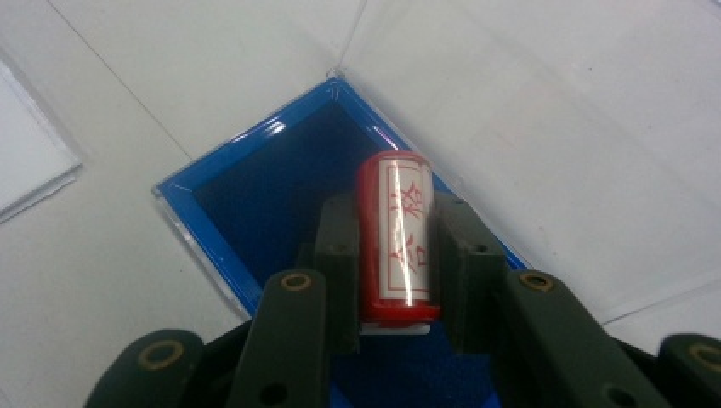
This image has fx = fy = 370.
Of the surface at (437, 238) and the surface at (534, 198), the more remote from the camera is the surface at (534, 198).
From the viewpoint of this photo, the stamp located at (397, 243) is 8.7 cm away.
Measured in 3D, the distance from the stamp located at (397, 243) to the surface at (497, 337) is 2.9 cm.
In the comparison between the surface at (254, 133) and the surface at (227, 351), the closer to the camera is the surface at (227, 351).
